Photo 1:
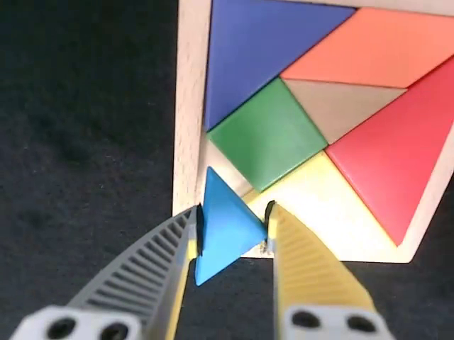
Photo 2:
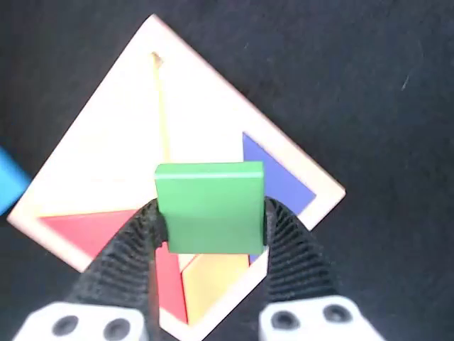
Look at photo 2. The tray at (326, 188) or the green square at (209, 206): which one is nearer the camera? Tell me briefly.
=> The green square is nearer the lens.
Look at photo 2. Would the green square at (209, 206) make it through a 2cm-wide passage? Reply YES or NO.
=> NO
